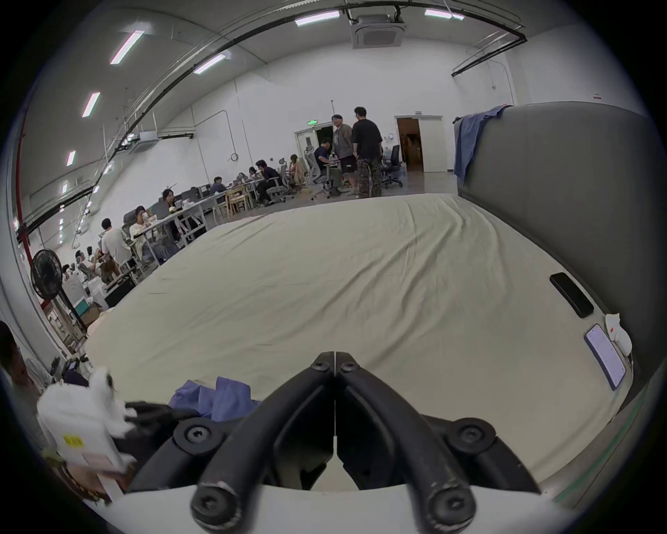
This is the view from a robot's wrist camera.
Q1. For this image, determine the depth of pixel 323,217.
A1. roughly 1067 mm

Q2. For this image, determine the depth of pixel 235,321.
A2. roughly 444 mm

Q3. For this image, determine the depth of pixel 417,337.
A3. roughly 320 mm

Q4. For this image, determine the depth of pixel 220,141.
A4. roughly 6204 mm

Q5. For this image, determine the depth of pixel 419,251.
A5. roughly 568 mm

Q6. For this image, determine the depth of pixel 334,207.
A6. roughly 1234 mm

